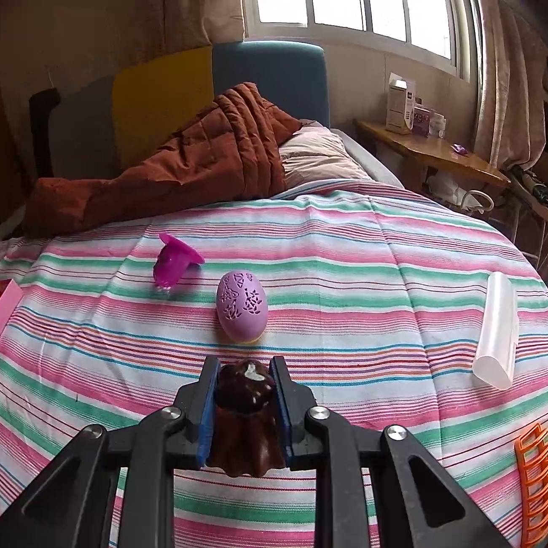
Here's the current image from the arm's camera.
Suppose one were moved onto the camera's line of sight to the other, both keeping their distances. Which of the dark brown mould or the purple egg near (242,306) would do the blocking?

the dark brown mould

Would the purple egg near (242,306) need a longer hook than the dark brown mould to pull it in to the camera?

yes

